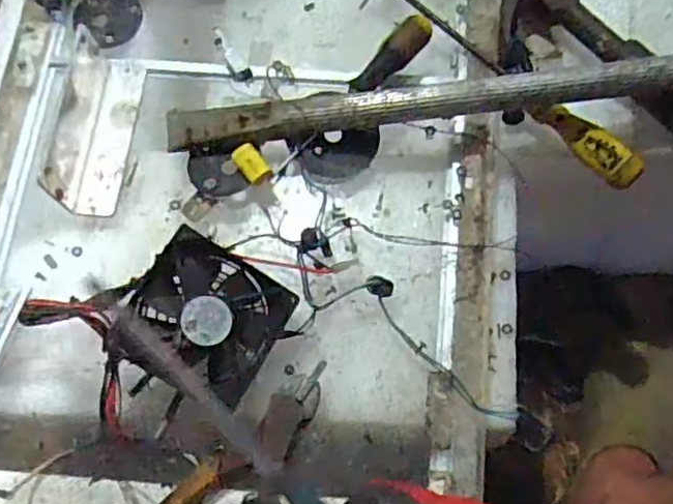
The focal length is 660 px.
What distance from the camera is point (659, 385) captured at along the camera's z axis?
64.4 centimetres

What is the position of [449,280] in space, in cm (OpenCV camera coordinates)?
(8.4, 2.3, 47.6)

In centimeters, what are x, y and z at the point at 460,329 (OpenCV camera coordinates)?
(8.9, 5.7, 45.9)

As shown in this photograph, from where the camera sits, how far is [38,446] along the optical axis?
0.46 meters

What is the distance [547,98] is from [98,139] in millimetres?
343

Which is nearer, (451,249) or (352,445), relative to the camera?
(352,445)

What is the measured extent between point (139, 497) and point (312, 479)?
115mm

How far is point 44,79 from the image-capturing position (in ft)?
1.86

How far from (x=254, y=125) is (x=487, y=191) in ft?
0.60

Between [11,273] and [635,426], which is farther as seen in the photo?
[635,426]

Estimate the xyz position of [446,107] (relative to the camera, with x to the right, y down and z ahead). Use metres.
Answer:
(0.083, -0.105, 0.485)

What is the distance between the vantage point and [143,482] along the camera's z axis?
0.44 m

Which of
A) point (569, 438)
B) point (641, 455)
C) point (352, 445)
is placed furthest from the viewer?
point (569, 438)

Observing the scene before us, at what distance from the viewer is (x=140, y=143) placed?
0.54 meters

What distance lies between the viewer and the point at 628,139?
1.654ft

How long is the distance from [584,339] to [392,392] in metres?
0.37

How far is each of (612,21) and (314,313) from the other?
0.34m

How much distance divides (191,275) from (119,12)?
0.881ft

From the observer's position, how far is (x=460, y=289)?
1.548ft

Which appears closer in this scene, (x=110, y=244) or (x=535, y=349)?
(x=110, y=244)

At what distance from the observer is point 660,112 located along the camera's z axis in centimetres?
49.2

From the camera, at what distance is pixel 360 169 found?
1.678 feet

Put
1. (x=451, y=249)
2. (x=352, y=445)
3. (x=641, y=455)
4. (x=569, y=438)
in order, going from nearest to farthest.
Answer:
(x=352, y=445), (x=451, y=249), (x=641, y=455), (x=569, y=438)
